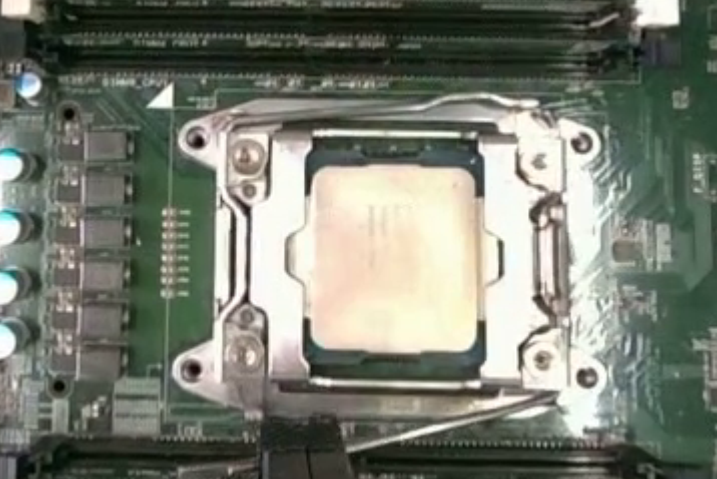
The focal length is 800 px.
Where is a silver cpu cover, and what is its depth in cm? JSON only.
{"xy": [365, 257], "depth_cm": 18.4}
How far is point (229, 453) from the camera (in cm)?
18.6
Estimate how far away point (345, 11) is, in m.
0.19
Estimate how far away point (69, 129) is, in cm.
19.6
